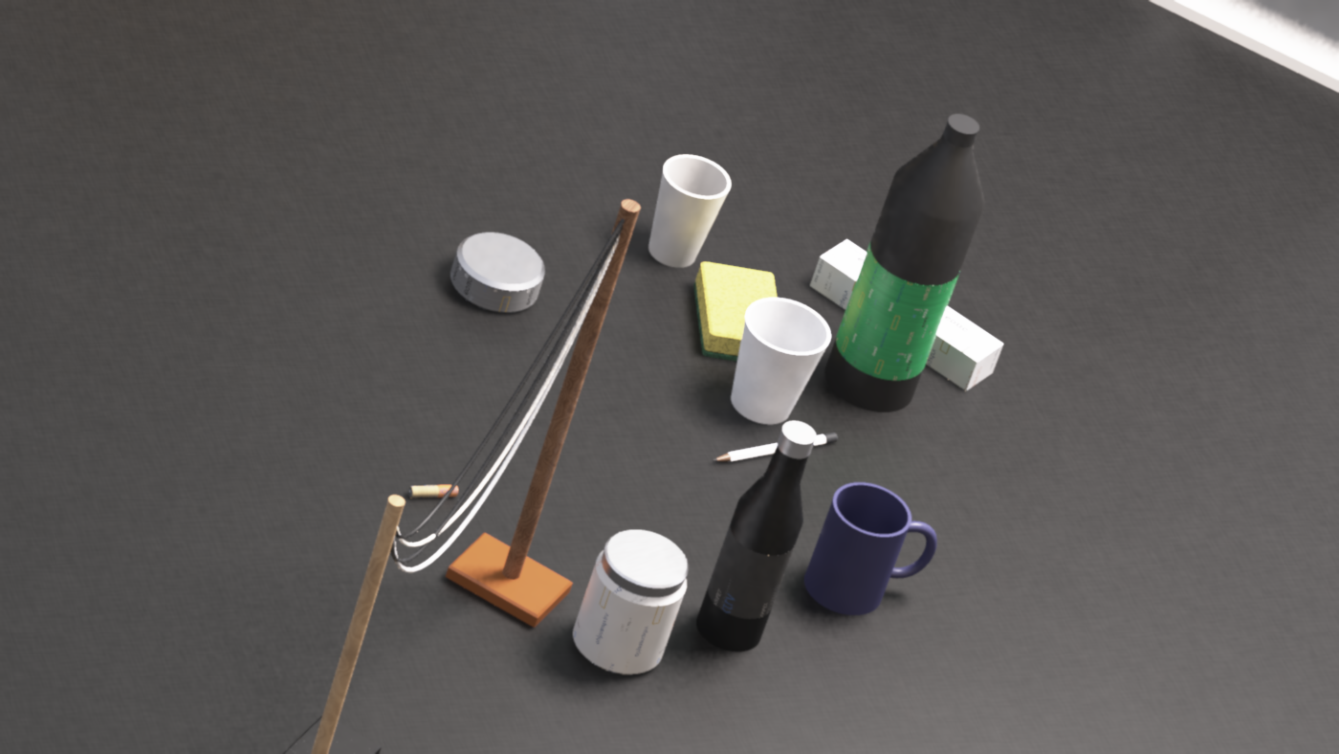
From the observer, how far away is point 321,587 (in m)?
4.844

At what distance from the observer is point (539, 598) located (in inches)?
192.38

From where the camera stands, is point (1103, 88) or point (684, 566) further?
point (1103, 88)

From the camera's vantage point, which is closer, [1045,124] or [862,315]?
[862,315]

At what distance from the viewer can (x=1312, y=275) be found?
562.4 centimetres

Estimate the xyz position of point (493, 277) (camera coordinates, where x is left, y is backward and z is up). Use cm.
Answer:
(16.5, -519.9, 9.3)

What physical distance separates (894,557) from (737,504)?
0.195 meters

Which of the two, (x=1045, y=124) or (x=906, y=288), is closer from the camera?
(x=906, y=288)

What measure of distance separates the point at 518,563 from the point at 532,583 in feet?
0.085

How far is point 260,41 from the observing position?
5.457 m

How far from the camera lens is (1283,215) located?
569.3cm

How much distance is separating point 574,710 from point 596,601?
97mm

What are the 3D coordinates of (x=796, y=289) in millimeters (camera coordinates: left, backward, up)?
(-122, -5371, 84)

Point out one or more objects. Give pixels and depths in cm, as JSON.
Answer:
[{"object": "jar", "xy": [631, 602], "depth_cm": 480.2}, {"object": "mug", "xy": [863, 548], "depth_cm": 495.8}]

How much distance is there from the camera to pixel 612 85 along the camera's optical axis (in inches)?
218.81

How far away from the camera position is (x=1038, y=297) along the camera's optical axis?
5.468 meters

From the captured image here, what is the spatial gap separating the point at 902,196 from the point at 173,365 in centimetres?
68.7

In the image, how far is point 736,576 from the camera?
4.875 metres
